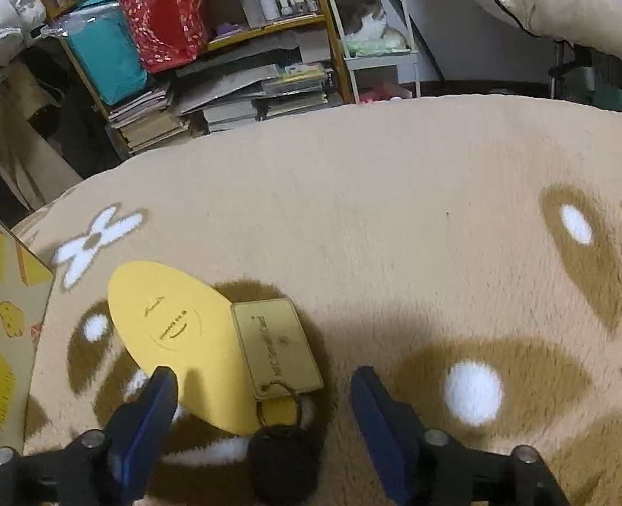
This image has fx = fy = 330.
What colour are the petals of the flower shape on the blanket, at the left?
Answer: White
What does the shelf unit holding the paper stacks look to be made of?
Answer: Wood
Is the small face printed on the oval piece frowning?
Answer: No, the printed face is smiling.
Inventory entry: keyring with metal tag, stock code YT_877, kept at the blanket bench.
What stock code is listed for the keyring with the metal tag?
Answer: The stock code listed is YT_877.
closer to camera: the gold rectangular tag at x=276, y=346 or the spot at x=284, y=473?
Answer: spot at x=284, y=473
